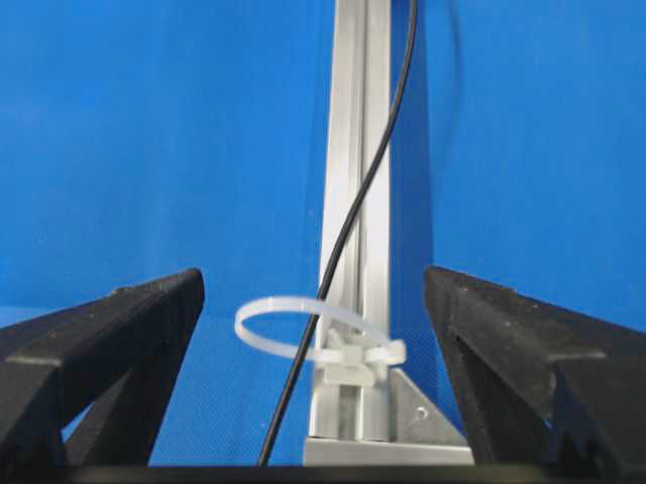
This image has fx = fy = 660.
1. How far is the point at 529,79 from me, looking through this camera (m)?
The camera is separated from the point at 529,79 by 0.364 metres.
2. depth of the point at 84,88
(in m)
From the lens, the point at 84,88 is about 0.368 metres away.
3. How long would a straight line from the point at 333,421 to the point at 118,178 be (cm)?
The distance from the point at 333,421 to the point at 118,178 is 17.5 centimetres.
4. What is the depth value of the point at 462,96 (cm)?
The camera is separated from the point at 462,96 by 35.9 centimetres.
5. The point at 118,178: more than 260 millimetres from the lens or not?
yep
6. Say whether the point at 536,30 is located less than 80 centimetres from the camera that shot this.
yep
